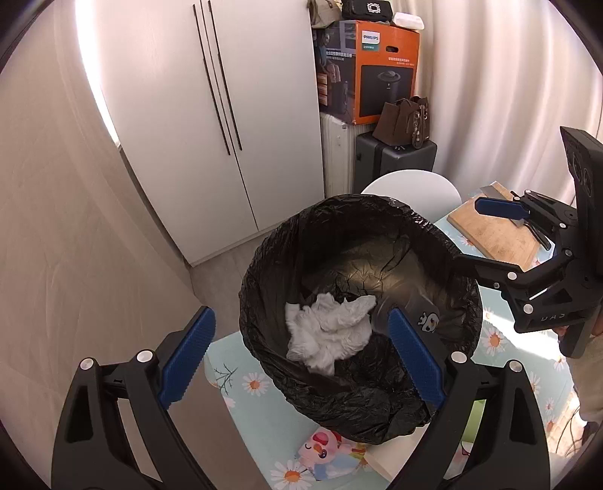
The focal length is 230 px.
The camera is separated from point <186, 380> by 2.9 inches.
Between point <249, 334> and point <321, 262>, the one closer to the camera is point <249, 334>.
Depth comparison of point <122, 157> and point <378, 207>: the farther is point <122, 157>.
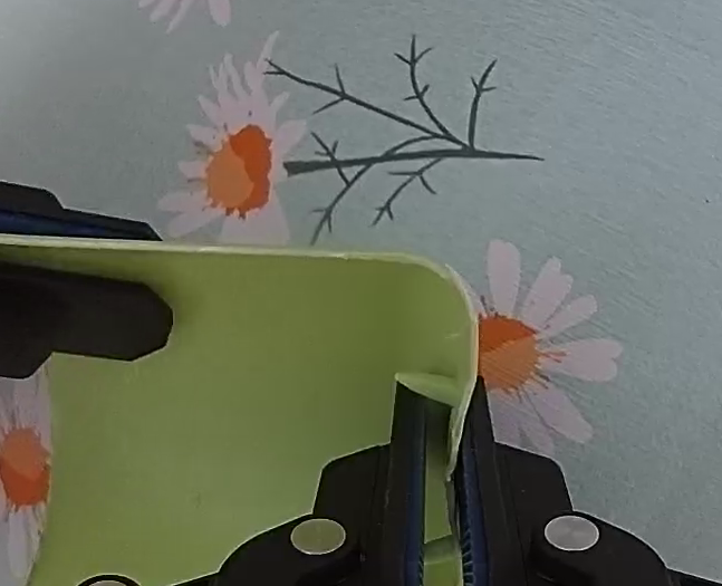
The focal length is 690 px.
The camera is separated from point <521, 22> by 5.7 inches.
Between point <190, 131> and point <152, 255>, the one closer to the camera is point <152, 255>.
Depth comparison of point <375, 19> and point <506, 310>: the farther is point <375, 19>.
